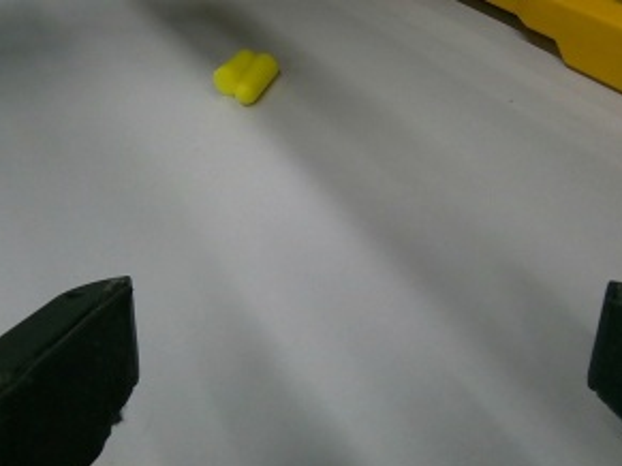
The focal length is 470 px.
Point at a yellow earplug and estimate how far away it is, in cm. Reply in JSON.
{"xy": [244, 75], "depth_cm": 20.7}
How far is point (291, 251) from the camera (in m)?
0.16
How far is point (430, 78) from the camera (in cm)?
20.6
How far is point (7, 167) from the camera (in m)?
0.21
